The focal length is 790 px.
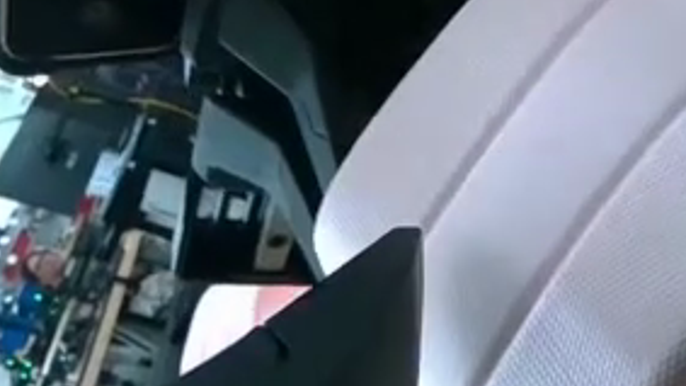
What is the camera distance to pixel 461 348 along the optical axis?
0.098m

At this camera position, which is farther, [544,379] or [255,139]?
[255,139]

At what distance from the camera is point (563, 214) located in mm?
95

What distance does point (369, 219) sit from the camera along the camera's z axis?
0.393 ft

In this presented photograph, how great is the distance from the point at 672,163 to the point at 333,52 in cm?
7.5

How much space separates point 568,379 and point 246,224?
13.5 cm

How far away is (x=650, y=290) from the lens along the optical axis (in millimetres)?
84

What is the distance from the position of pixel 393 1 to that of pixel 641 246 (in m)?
0.081

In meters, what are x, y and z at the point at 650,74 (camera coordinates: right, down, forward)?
(0.039, -0.015, 0.094)

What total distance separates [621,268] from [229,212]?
136 millimetres

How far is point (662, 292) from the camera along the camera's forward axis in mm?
83

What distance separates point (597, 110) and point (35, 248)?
13.613 ft

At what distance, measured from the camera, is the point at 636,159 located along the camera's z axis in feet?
0.299

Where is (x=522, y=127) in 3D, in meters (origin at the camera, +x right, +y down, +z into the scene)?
(0.024, -0.009, 0.104)

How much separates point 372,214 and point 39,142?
14.133 feet

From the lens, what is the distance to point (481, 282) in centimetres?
9.9

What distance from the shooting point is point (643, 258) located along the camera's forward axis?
0.086m

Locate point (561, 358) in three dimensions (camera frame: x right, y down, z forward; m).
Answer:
(0.025, 0.019, 0.089)

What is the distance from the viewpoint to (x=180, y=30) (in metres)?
0.185
